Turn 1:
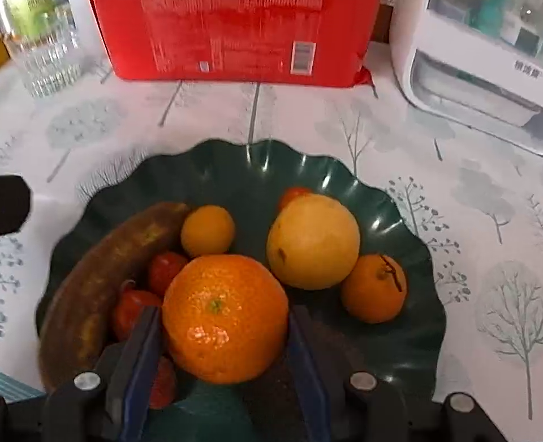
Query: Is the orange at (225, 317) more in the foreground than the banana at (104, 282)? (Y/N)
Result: Y
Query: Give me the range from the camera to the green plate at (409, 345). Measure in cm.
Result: 17.9 centimetres
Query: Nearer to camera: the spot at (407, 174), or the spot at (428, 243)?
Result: the spot at (428, 243)
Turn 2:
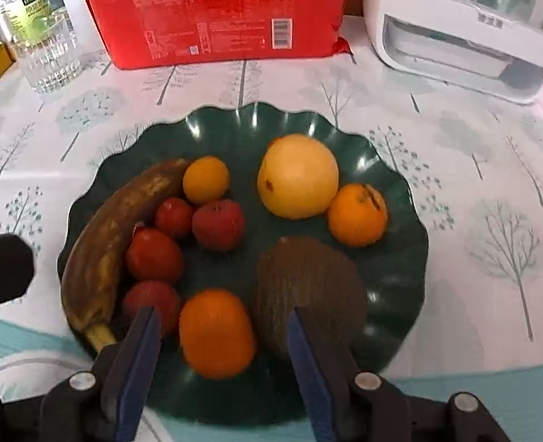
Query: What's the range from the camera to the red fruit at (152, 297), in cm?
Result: 17.5 centimetres
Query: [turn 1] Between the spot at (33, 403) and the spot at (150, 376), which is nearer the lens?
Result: the spot at (33, 403)
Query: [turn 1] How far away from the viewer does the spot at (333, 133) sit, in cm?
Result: 30.8 centimetres
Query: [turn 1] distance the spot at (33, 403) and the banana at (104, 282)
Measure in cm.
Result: 11.0 centimetres
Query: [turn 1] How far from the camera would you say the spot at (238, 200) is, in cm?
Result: 24.0 centimetres
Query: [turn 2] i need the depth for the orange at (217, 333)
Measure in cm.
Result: 15.6 centimetres
